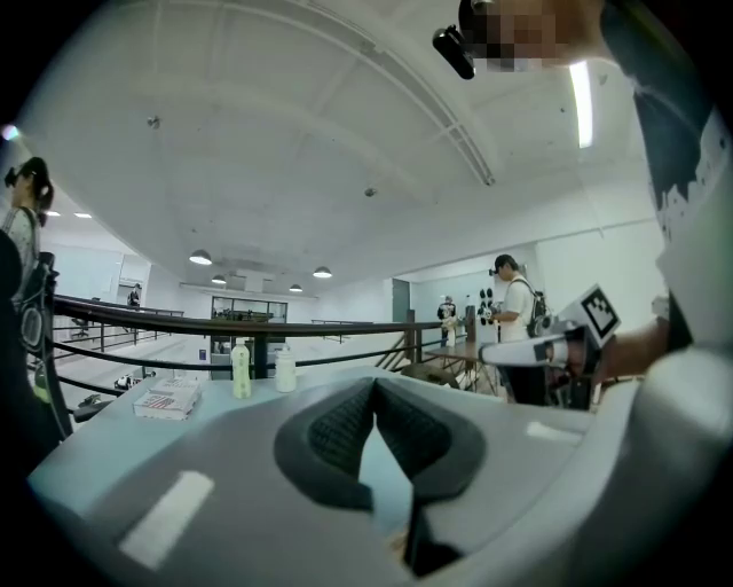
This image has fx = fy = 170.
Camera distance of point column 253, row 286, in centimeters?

558.7 centimeters

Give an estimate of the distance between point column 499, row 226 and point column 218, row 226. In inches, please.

265.9 inches

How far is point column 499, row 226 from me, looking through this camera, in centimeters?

256.7 centimeters

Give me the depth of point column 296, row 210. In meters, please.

3.816 meters

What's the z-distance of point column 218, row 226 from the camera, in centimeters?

378.3 centimeters

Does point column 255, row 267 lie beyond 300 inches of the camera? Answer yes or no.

No

